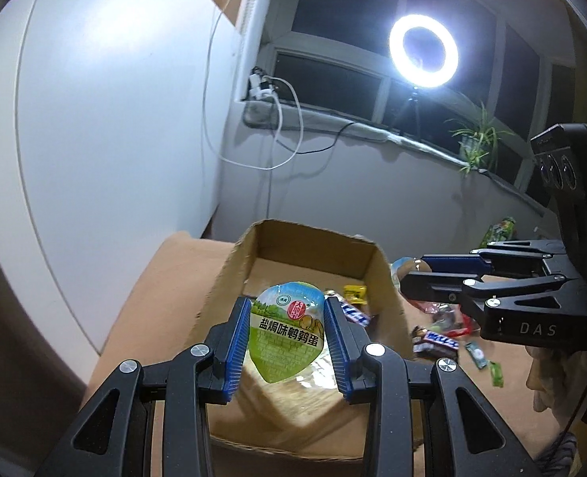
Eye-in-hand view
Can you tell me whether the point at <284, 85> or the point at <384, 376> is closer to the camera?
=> The point at <384, 376>.
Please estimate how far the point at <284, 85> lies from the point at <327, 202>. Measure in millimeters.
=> 902 millimetres.
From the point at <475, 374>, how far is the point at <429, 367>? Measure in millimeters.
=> 271 millimetres.
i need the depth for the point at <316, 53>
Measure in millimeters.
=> 1079 millimetres.
